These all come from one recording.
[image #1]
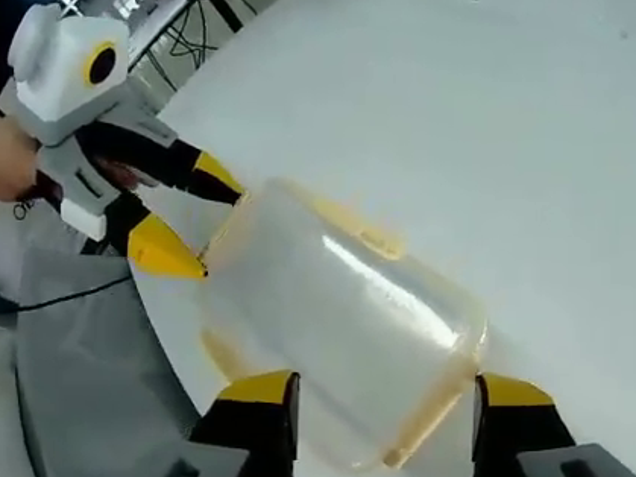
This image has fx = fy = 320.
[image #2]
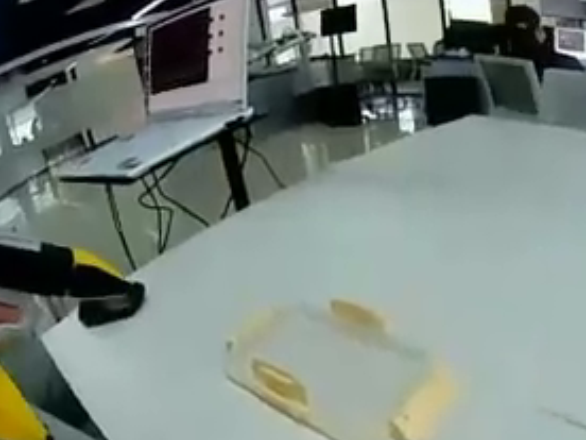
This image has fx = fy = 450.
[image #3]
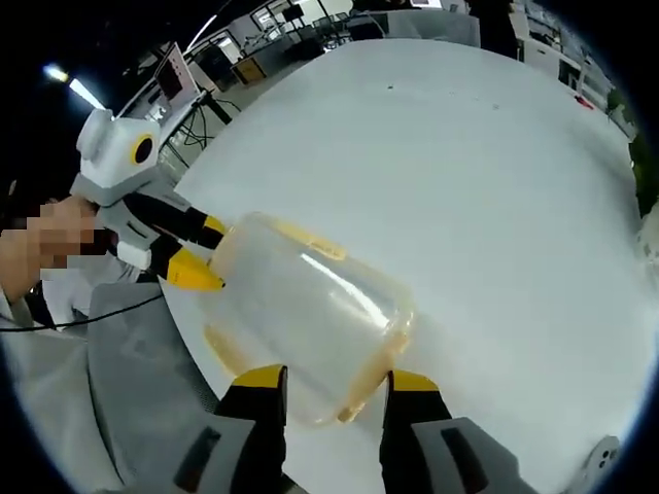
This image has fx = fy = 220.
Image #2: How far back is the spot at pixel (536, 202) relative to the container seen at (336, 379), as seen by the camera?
About 246mm.
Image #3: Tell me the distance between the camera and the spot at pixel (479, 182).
Close to 190mm.
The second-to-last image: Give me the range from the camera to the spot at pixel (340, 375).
I'd say 338mm.
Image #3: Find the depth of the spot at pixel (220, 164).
About 422mm.
